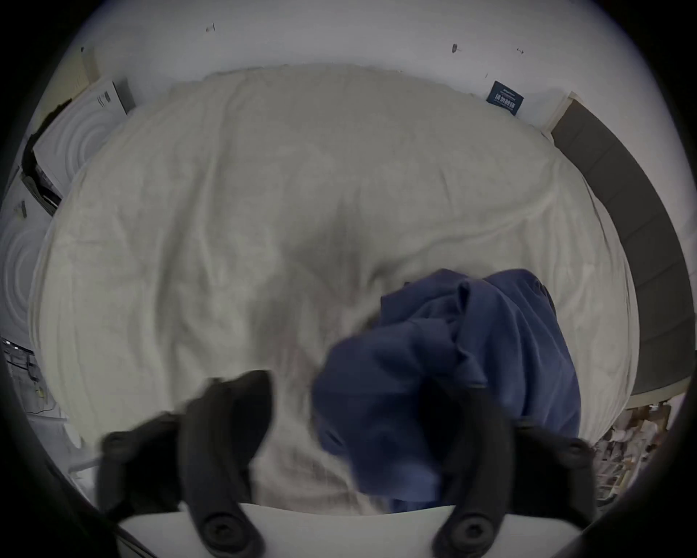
I want to know how far pixel (206, 342) is from pixel (454, 385). Report lengths in mm.
Answer: 163 millimeters.
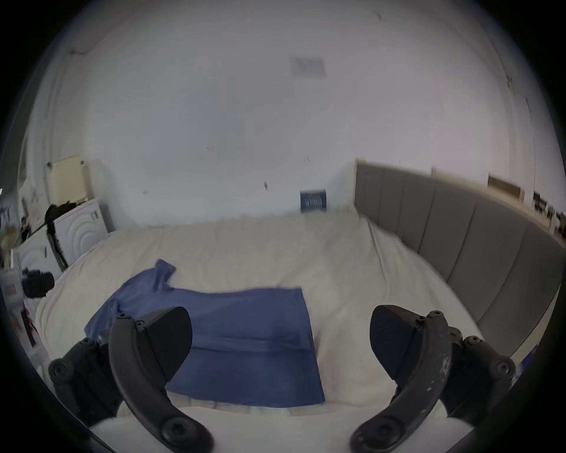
I want to know how far pixel (287, 198) is from pixel (235, 309). Report lengths in mm.
Answer: 839 millimeters.
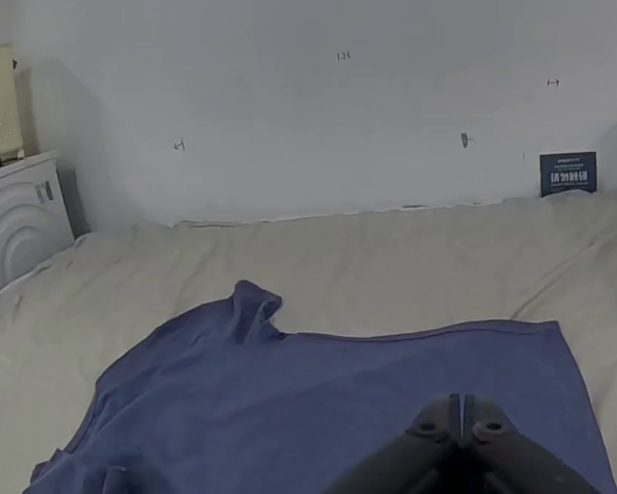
I want to know how far pixel (425, 331) is from pixel (376, 341). Report lengths in mm.
Answer: 70 millimeters.
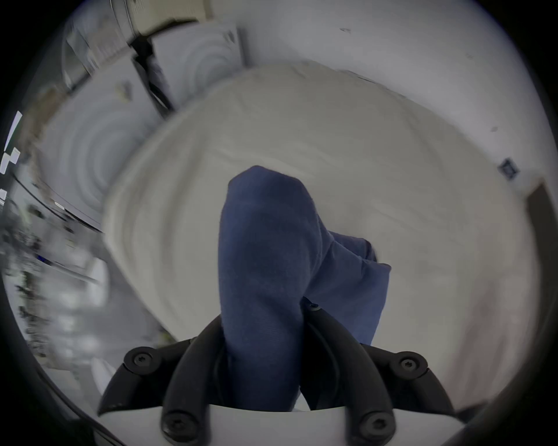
I want to know how far pixel (350, 179) is from pixel (156, 127). Report lengths in mm.
Answer: 757 millimeters.
